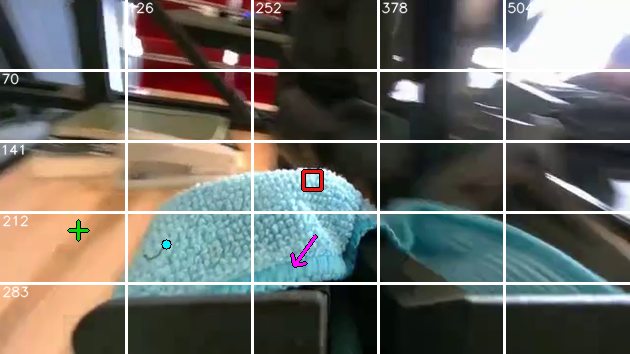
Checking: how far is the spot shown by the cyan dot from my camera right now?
6.7 centimetres

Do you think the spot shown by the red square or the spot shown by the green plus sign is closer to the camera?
the spot shown by the red square

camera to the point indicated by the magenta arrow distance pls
6.6 centimetres

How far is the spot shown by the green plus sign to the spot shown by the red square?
26.1 centimetres

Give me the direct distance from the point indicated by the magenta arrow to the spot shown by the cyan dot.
2.8 centimetres

